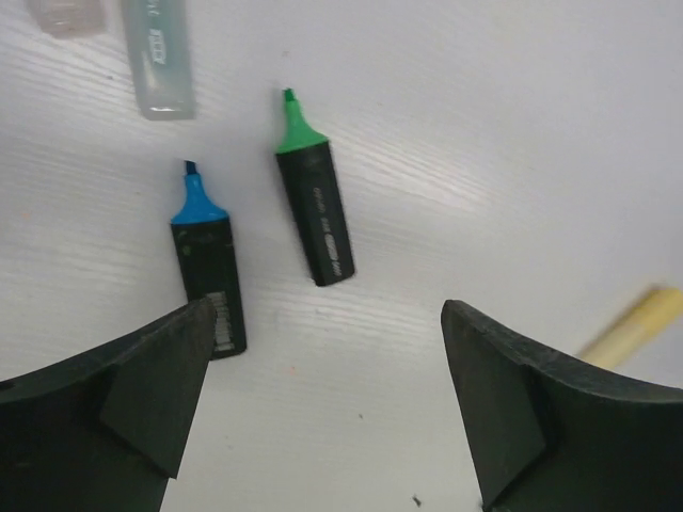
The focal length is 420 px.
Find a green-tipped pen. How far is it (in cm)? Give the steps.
Position in the image: (313, 202)
Edge pixels: (289, 89), (332, 284)
Size in the image = √((332 - 289)² + (284 - 89)²) = 200 px
Real size ≈ 9.6 cm
Distance = focal length · real size / size in the image = 420 · 9.6 / 200 = 20.2 cm
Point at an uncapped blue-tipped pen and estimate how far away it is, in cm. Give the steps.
Position in the image: (208, 267)
Edge pixels: (188, 161), (227, 356)
Size in the image = √((227 - 188)² + (356 - 161)²) = 199 px
Real size ≈ 9.7 cm
Distance = focal length · real size / size in the image = 420 · 9.7 / 199 = 20.5 cm
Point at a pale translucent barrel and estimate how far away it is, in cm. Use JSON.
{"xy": [158, 54], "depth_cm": 17.0}
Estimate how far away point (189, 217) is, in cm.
18.7
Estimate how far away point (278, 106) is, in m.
0.200
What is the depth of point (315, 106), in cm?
20.5
